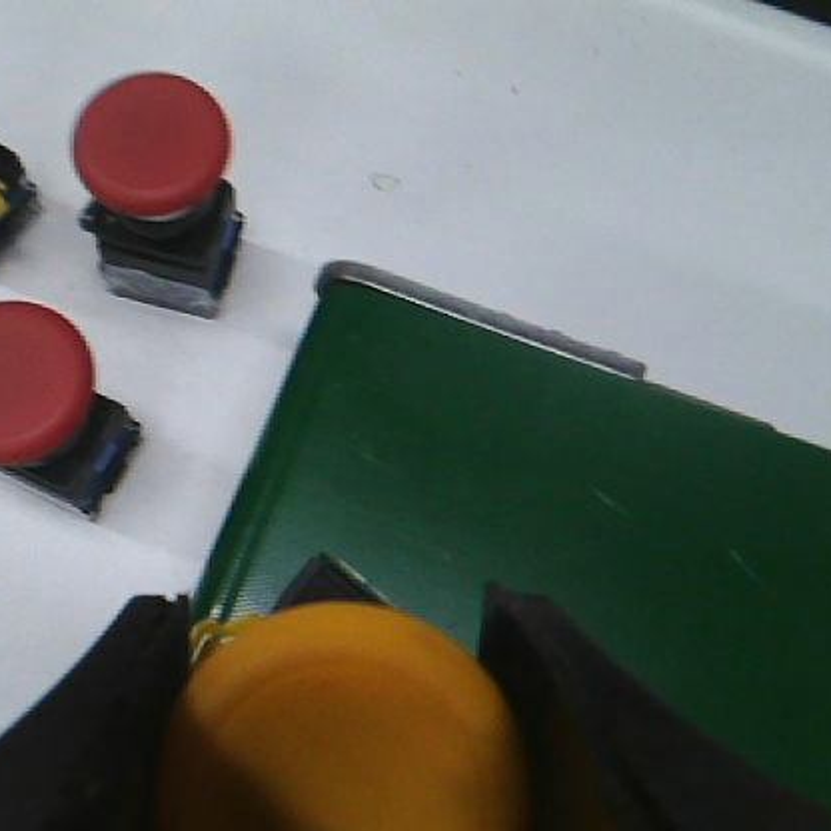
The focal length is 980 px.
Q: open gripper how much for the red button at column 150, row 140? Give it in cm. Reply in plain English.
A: A grasp on the red button at column 150, row 140 requires a jaw opening of about 3.6 cm.
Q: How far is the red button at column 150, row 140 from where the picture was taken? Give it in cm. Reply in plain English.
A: Looking through the camera, the red button at column 150, row 140 is about 23.4 cm away.
